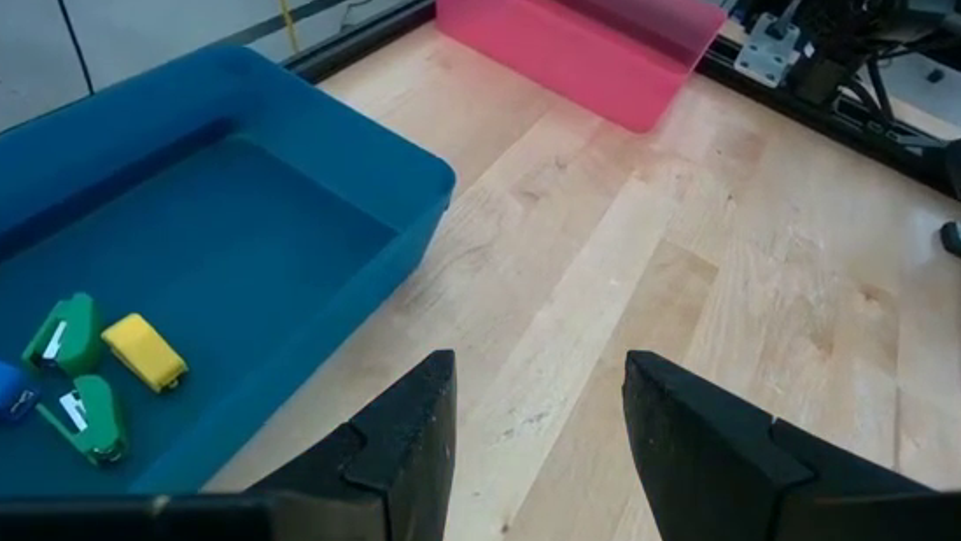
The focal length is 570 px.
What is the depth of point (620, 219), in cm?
43.9
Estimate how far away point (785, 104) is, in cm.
59.9
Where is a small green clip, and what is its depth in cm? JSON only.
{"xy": [67, 347], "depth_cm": 26.5}
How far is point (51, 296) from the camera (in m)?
0.299
